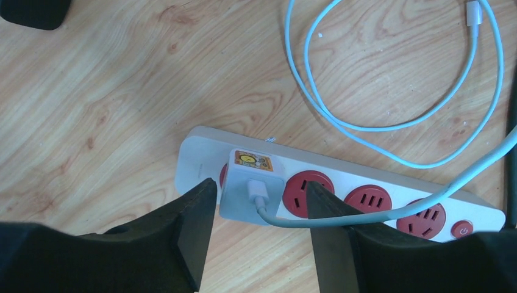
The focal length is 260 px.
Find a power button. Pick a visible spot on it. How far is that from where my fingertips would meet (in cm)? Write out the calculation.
Where the fingertips would meet: at (261, 182), depth ≈ 14.9 cm
Power button: at (466, 225), depth ≈ 19.8 cm
Ahead = object depth − fingertip depth = 19.8 − 14.9 = 4.9 cm
Right of the fingertips ≈ 15.5 cm
Down from the fingertips ≈ 4.0 cm
Total distance = √(ahead² + right² + down²) = √(4.9² + 15.5² + 4.0²) = 16.7 cm
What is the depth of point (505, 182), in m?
0.223
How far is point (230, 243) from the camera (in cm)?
23.0
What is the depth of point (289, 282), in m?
0.246
